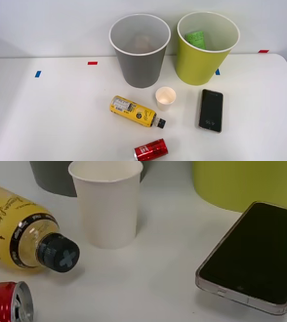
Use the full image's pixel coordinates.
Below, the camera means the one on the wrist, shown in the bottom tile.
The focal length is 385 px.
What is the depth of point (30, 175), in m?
0.553
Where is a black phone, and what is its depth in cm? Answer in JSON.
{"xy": [260, 256], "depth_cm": 34.1}
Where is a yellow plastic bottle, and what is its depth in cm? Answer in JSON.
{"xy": [8, 229], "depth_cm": 33.3}
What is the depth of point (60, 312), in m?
0.325
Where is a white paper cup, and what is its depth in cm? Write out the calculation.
Location: (107, 198)
Opposite edges: (77, 201), (139, 201)
Size in pixels = 139 - 77 = 62 px
Physical size ≈ 6.1 cm
Depth = focal length × physical size / size in pixels = 385 × 6.1 / 62 = 37.9 cm
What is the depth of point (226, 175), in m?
0.468
